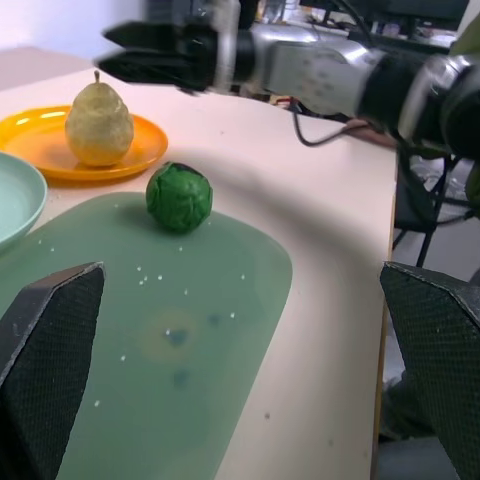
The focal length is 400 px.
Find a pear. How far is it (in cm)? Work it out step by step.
Position in the image: (100, 129)
Edge pixels: (77, 156), (120, 99)
Size in pixels = √((120 - 77)² + (156 - 99)²) = 71 px
Physical size ≈ 7.4 cm
Depth = focal length · physical size / size in pixels = 400 · 7.4 / 71 = 41.7 cm
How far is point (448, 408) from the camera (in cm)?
7.3
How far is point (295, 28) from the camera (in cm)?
34.8
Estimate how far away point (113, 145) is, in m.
0.405
